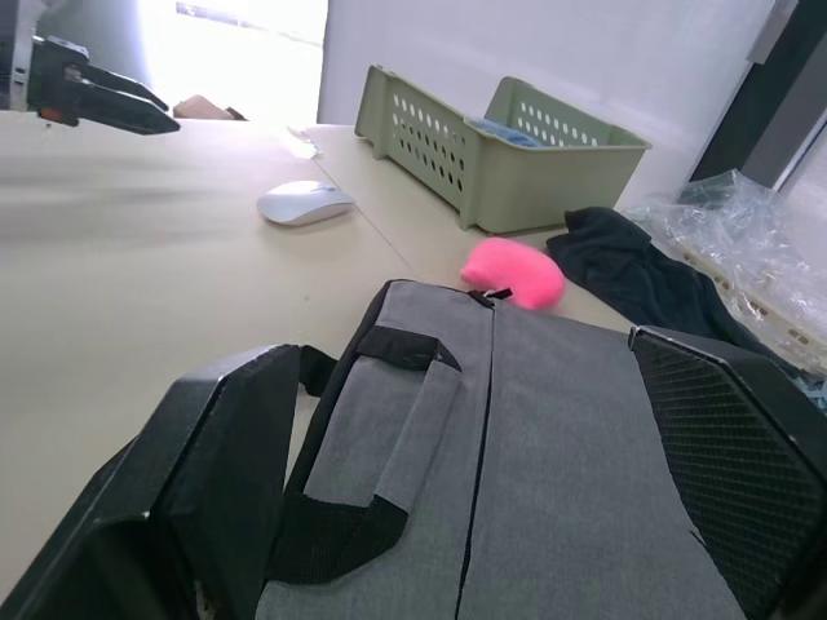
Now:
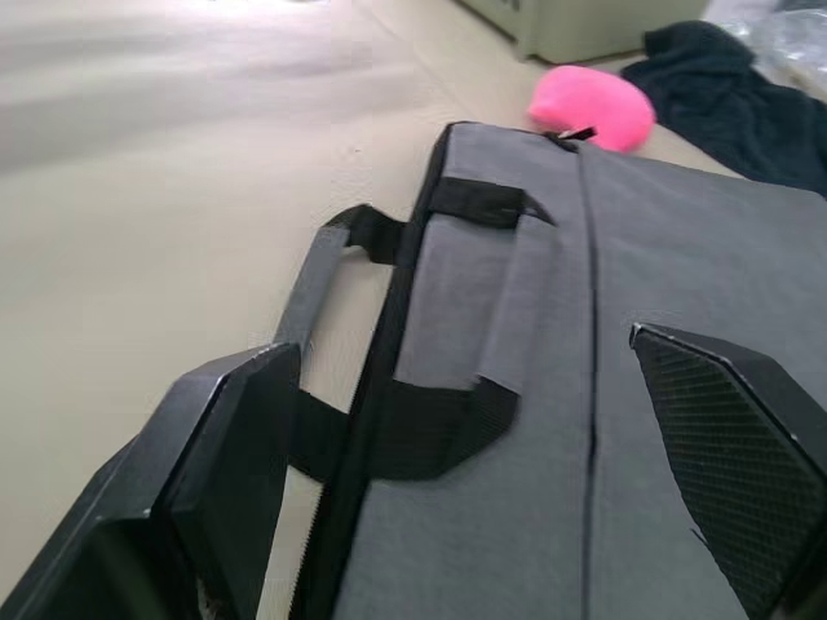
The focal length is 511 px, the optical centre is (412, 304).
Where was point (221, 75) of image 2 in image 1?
[203, 229]
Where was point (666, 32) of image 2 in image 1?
[581, 214]
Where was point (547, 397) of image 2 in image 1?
[432, 516]
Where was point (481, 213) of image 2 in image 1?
[400, 357]
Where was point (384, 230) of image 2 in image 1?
[323, 368]
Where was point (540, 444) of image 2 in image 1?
[420, 558]
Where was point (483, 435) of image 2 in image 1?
[371, 548]
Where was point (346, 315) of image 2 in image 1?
hidden
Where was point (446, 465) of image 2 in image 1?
[334, 572]
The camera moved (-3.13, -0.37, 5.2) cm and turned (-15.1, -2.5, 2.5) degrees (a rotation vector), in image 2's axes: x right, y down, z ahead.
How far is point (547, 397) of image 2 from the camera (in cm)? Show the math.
In image 1: (432, 516)
Lens distortion: small
With the camera's turn undone = (432, 516) rotated by (15.1, 2.5, -2.5) degrees = (458, 370)
Disparity in x = 458 - 547 = -89 px
Pixels from centre = 458 - 412 = 46 px
Depth = (focal length * move right - pixels from centre * move ahead) / disparity = (511 * (-3.13) - 46 * 5.2) / (-89) = (-1599.43 - 239.2) / (-89) = -1838.63 / (-89) = 20.7 cm
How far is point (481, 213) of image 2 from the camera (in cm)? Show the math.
In image 1: (400, 357)
Lens distortion: small
With the camera's turn undone = (400, 357) rotated by (15.1, 2.5, -2.5) degrees = (422, 221)
Disparity in x = 422 - 481 = -59 px
Pixels from centre = 422 - 412 = 10 px
Depth = (focal length * move right - pixels from centre * move ahead) / disparity = (511 * (-3.13) - 10 * 5.2) / (-59) = (-1599.43 - 52) / (-59) = -1651.43 / (-59) = 28.0 cm
